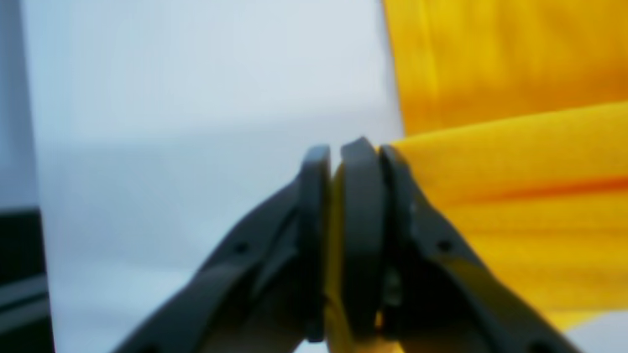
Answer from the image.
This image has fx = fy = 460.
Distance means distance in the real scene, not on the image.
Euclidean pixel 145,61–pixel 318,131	14.0 cm
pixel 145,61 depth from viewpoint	32.8 cm
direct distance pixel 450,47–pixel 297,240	18.5 cm
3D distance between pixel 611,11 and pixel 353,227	19.7 cm
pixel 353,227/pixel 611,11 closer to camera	pixel 353,227
